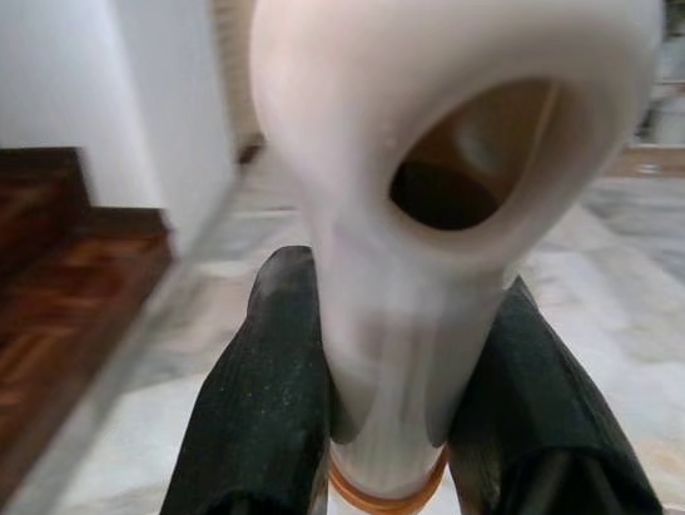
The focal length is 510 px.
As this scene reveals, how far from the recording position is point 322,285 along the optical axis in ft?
0.20

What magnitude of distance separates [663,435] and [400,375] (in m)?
1.10

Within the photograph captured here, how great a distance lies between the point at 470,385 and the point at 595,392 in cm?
1.6

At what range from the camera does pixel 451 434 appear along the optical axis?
7.9cm

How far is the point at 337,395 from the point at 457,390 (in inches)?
0.64

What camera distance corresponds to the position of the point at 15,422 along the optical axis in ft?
2.75

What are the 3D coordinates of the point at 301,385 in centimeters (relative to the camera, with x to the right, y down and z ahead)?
(-0.5, 1.5, 6.3)

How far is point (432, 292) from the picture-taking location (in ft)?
0.18

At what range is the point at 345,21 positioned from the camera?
48 millimetres

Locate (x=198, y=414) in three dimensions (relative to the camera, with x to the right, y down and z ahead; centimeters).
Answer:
(-1.8, 1.9, 6.5)

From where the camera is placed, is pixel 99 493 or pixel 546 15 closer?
pixel 546 15

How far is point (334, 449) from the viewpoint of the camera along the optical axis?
0.265 feet

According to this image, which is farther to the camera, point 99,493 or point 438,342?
point 99,493

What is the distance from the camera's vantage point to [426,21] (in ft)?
0.15

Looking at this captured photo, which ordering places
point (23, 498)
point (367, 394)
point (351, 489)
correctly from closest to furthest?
point (367, 394)
point (351, 489)
point (23, 498)

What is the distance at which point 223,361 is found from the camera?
0.239 feet

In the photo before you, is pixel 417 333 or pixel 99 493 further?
pixel 99 493

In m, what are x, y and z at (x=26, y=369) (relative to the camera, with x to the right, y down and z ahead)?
(-0.555, 0.196, 0.910)

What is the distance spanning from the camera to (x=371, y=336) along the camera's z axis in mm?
60

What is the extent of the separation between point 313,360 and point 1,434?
967 millimetres

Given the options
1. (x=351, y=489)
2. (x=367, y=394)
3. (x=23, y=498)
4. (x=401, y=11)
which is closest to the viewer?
(x=401, y=11)
